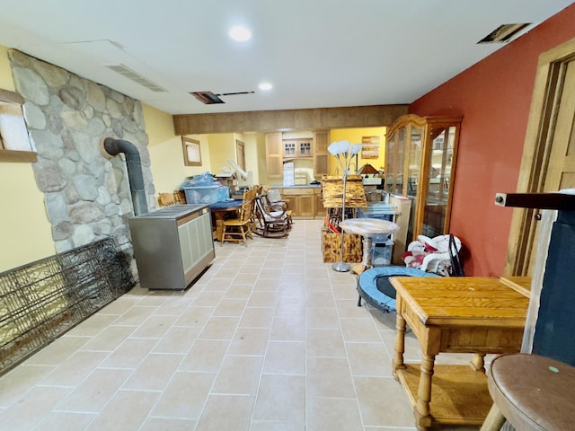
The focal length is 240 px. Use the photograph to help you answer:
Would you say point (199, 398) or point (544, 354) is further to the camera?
point (199, 398)

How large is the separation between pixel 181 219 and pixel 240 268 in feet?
3.72

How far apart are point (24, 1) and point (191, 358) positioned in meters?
2.48

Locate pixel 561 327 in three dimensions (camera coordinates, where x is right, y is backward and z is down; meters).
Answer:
(0.96, -0.83, 0.39)

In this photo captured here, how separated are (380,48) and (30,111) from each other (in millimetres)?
3066

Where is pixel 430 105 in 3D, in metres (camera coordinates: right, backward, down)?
(1.97, -3.24, -1.51)

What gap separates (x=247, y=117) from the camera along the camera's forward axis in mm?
4133

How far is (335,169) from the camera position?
20.8 ft

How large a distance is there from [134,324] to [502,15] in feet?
12.3

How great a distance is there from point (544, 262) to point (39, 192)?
3386mm

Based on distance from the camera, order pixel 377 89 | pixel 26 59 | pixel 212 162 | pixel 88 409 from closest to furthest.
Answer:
pixel 88 409, pixel 26 59, pixel 377 89, pixel 212 162

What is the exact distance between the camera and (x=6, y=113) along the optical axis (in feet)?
6.19

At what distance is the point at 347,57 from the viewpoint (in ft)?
7.09

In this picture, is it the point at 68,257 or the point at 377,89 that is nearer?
the point at 68,257

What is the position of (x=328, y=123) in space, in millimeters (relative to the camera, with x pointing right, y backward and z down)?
(699, -4027, -1574)

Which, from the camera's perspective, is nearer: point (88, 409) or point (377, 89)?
point (88, 409)

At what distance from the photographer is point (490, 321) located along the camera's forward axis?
1027 millimetres

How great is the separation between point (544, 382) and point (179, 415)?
5.45 feet

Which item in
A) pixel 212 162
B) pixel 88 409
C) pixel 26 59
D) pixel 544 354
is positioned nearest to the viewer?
pixel 544 354

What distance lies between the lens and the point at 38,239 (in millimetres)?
2084

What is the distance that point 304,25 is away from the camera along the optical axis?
5.45 feet

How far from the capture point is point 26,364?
5.68 ft

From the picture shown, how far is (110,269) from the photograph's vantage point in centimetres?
267
